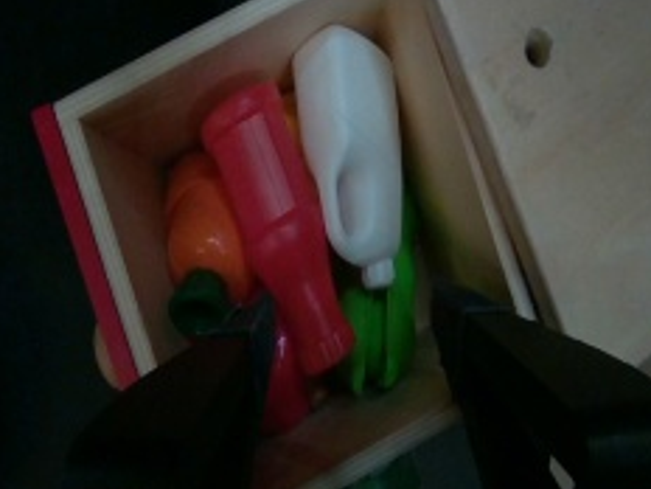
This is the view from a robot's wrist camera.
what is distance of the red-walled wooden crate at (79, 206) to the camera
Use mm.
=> 126mm
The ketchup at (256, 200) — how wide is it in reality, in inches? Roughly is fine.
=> 1in
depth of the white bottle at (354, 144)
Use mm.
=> 150mm
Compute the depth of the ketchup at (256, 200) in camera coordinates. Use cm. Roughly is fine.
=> 14cm
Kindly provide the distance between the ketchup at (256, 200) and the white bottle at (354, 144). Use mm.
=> 36mm
